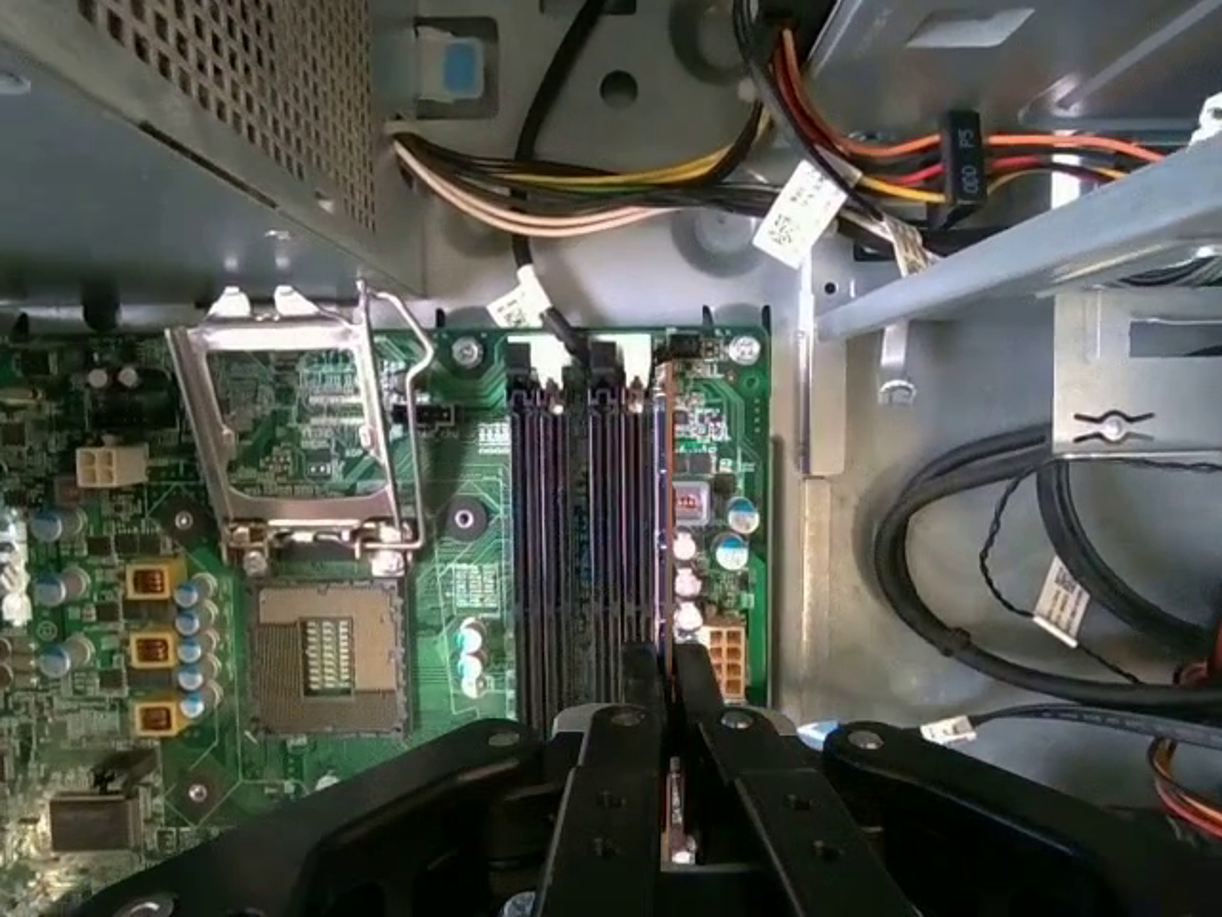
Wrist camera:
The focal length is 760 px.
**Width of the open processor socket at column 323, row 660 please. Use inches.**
It's about 1.6 inches across.

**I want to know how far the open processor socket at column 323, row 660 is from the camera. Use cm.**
Its depth is about 20.1 centimeters.

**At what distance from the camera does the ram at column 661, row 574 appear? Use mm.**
Looks like 190 millimeters.

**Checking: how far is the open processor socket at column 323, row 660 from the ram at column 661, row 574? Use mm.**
Approximately 93 millimeters.

